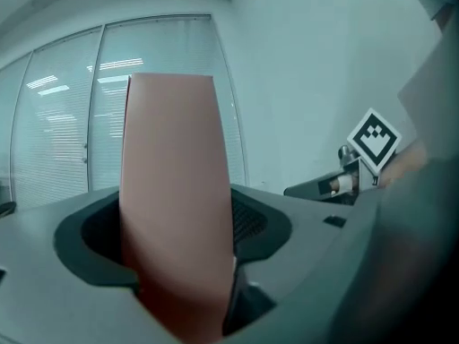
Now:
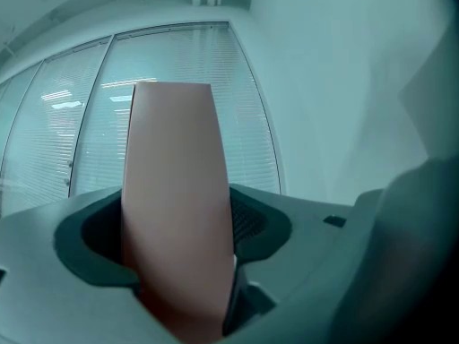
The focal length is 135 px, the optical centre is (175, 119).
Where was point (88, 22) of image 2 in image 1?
[74, 9]
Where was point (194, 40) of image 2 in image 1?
[179, 32]
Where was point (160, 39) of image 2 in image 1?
[149, 31]
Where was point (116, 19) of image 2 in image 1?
[104, 6]
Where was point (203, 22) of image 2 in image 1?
[188, 15]
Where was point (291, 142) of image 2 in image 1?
[252, 120]
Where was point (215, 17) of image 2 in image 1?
[199, 9]
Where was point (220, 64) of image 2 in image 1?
[200, 57]
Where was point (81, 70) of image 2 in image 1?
[76, 61]
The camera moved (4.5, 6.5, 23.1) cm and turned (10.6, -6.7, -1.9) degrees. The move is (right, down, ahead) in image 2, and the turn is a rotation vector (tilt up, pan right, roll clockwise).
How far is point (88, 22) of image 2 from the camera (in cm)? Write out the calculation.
In image 1: (74, 9)
Lens distortion: too large to triangulate
Depth by eye ≈ 137.5 cm
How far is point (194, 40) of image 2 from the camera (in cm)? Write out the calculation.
In image 1: (179, 32)
Lens distortion: too large to triangulate
Depth by eye ≈ 96.9 cm
